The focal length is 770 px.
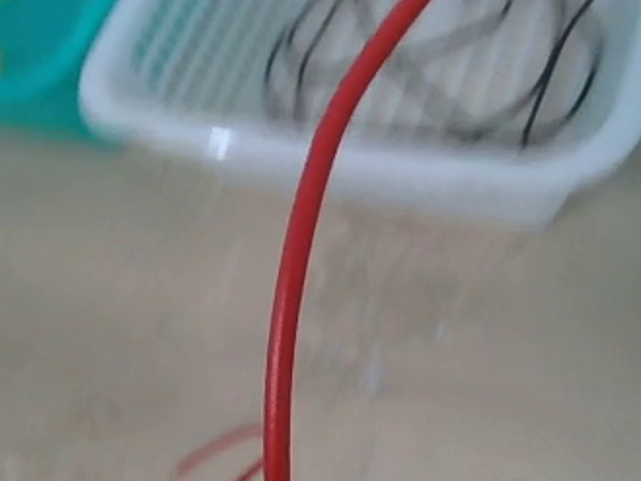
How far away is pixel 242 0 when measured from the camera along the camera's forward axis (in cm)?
47.1

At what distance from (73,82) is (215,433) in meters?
0.202

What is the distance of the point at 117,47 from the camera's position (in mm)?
393

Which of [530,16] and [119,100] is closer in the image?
[119,100]

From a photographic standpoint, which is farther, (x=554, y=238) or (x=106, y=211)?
(x=106, y=211)

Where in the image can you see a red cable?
[291,271]

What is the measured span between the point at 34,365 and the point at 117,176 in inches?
5.22

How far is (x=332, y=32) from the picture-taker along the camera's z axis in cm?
49.4

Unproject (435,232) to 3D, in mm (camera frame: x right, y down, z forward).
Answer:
(60, -4, 409)

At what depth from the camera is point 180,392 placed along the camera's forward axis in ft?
1.318

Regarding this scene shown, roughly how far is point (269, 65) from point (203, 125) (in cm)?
15.5

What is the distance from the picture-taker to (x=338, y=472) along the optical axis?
1.175ft

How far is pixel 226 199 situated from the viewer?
45.8cm

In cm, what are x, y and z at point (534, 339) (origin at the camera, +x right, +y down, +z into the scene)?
(10.1, 4.7, 36.6)

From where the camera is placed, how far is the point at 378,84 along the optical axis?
462 millimetres

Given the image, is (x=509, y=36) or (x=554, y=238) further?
(x=509, y=36)

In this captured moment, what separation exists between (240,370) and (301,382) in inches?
1.36

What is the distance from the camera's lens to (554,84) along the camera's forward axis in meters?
0.429
